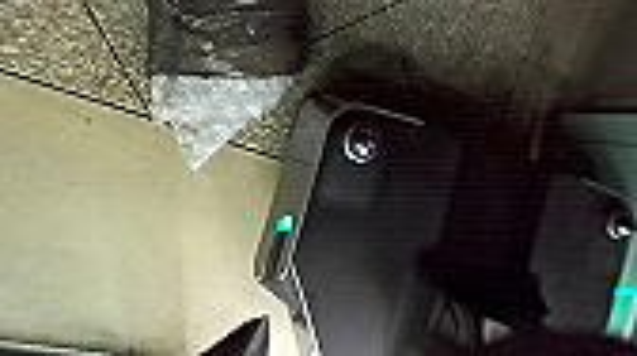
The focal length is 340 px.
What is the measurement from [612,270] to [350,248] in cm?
56.1

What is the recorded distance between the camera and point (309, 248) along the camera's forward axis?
0.49 m

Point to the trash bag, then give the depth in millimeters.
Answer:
[221, 111], 605 millimeters

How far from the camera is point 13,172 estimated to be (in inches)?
26.18

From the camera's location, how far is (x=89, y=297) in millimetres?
726

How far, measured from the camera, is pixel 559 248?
2.073 feet

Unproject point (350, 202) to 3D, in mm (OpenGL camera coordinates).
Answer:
(48, -36, -509)

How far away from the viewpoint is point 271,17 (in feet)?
1.81

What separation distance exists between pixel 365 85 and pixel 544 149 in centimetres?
50.6

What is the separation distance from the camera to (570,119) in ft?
2.78

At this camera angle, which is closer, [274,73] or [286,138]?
[274,73]

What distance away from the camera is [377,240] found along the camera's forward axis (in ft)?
1.73

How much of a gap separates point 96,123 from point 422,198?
0.63 meters

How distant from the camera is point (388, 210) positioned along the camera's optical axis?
0.53 meters

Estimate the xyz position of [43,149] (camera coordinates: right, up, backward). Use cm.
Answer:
(-53.4, 5.6, -66.7)

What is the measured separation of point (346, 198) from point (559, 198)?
41.1 cm

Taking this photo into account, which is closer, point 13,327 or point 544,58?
point 13,327

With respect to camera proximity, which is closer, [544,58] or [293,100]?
[293,100]
